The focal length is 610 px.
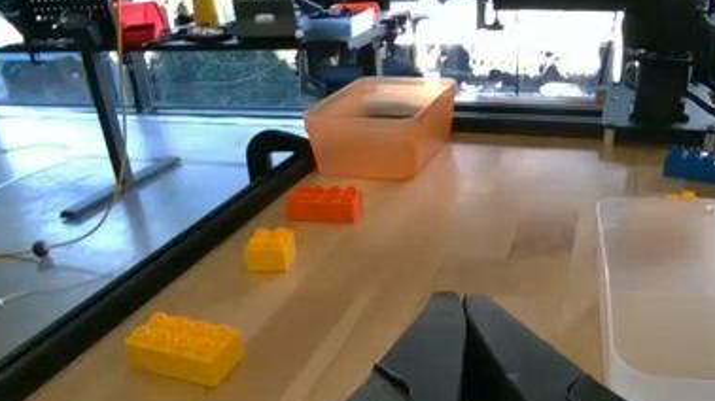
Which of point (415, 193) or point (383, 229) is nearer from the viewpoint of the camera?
point (383, 229)

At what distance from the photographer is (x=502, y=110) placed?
817mm

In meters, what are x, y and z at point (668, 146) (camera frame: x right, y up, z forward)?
(0.357, 0.062, 0.678)

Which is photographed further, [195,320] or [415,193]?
[415,193]

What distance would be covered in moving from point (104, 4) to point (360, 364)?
6.238 feet

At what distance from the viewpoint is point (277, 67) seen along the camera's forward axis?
315.3 centimetres

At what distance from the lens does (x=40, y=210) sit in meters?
2.918

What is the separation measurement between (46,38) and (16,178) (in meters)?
1.560

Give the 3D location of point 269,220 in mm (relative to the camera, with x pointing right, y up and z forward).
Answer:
(-81, -19, 586)

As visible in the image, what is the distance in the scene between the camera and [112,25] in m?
2.021

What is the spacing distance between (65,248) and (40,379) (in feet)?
7.820

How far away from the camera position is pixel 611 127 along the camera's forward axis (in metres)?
0.694

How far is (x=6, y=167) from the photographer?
337.9cm

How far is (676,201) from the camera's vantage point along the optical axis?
1.266 feet

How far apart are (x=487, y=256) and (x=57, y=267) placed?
2304mm

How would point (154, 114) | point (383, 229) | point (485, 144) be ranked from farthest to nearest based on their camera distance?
point (154, 114)
point (485, 144)
point (383, 229)

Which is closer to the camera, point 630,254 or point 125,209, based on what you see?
point 630,254

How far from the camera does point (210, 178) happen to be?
3.178m

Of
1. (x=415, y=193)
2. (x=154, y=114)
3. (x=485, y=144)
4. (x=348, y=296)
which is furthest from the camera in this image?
(x=154, y=114)

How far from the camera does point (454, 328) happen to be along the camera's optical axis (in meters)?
0.086

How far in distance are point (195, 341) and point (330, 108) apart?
392mm

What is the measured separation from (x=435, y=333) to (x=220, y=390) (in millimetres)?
302

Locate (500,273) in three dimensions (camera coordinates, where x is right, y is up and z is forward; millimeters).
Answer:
(107, -54, 448)
